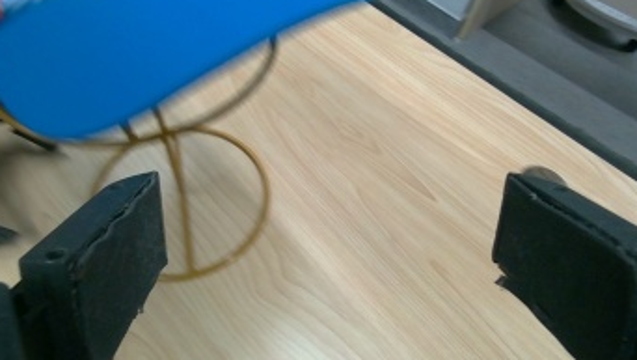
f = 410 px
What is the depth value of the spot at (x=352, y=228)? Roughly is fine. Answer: Around 36 centimetres.
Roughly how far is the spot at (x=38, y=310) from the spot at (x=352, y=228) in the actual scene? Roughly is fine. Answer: Around 31 centimetres.
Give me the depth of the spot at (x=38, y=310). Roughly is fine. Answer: Around 6 centimetres.
